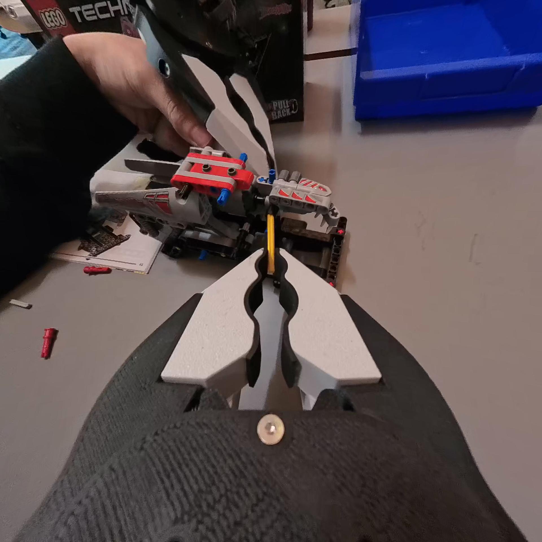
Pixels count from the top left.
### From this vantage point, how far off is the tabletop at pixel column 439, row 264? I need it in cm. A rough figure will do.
I'd estimate 18 cm.

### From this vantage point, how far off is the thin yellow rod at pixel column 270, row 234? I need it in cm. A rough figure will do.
I'd estimate 14 cm.

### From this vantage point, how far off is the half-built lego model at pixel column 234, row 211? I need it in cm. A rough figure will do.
I'd estimate 16 cm.

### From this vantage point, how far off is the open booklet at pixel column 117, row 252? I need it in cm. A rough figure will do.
I'd estimate 24 cm.

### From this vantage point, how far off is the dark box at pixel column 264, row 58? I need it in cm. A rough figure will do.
I'd estimate 23 cm.

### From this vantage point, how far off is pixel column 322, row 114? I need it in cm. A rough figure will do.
I'd estimate 29 cm.

